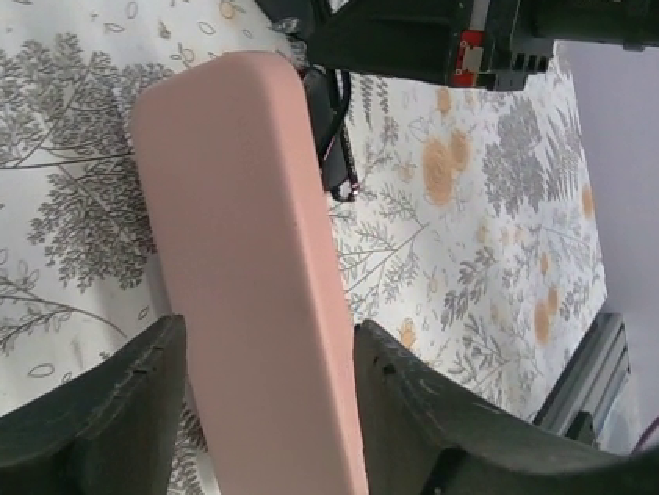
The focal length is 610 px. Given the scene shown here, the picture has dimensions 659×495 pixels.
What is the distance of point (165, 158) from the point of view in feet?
0.634

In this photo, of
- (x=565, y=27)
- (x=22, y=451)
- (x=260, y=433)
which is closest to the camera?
(x=22, y=451)

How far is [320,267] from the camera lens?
17.2 cm

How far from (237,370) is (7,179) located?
3.75 inches

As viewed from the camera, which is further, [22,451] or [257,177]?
[257,177]

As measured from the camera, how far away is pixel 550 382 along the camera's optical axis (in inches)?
22.64

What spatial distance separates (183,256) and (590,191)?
642mm

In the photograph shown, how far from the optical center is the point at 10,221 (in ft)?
0.600

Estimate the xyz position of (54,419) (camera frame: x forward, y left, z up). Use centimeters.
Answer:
(8.1, 3.8, -2.4)

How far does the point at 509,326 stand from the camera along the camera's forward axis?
50.5 centimetres

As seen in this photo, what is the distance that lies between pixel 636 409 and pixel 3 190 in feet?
2.812

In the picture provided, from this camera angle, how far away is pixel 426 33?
25.7cm

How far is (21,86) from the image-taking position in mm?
189

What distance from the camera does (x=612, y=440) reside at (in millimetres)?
728

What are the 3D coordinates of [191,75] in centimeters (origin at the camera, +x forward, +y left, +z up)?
(17.6, 4.0, 5.0)

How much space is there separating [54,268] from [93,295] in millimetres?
17

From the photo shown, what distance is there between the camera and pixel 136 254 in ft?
0.725

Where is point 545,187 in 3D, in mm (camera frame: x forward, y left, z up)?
(602, -205, 57)

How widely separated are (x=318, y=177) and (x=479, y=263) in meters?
0.318

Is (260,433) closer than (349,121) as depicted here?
Yes

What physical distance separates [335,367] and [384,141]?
0.722 feet

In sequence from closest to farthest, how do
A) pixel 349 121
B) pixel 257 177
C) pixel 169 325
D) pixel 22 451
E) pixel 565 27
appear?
1. pixel 22 451
2. pixel 169 325
3. pixel 257 177
4. pixel 565 27
5. pixel 349 121

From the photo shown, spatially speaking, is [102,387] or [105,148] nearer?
[102,387]
